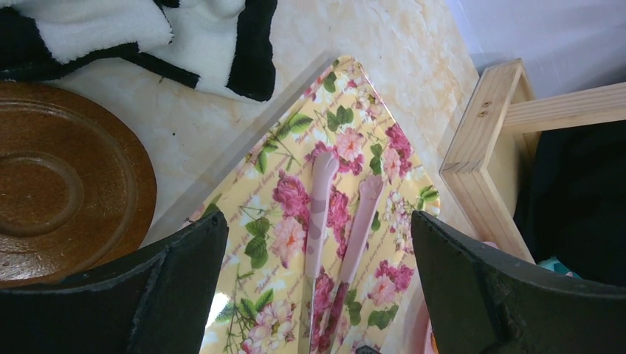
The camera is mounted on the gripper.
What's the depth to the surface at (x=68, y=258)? 6.2 inches.
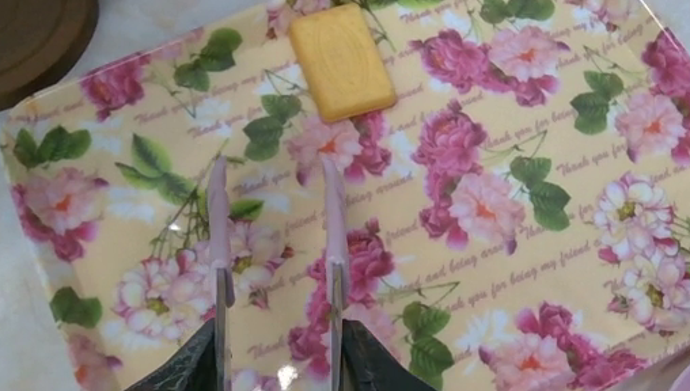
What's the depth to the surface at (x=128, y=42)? 11.2 inches.
